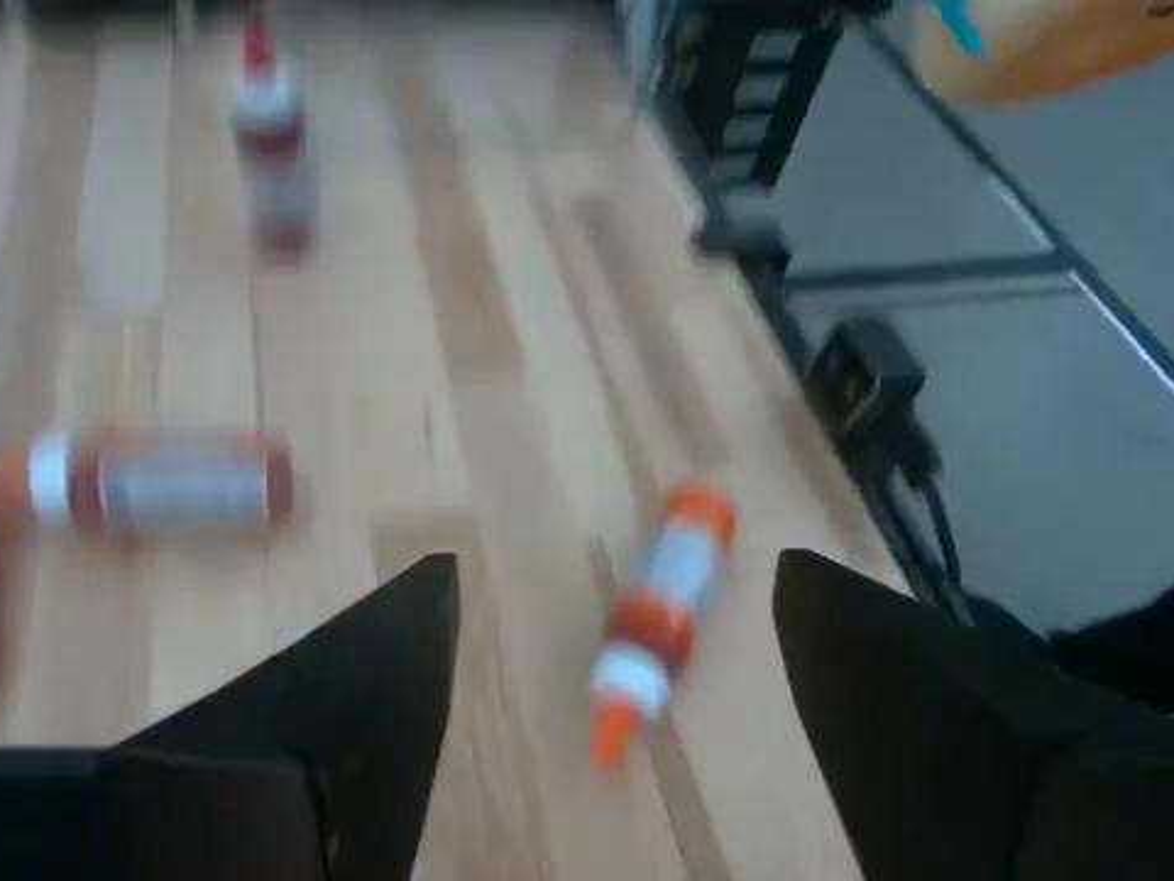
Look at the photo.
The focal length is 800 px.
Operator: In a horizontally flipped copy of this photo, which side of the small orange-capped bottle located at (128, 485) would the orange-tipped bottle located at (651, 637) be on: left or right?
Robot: left
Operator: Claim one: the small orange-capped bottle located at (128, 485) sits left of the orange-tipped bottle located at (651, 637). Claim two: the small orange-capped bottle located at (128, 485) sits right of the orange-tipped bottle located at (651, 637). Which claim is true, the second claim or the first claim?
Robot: the first claim
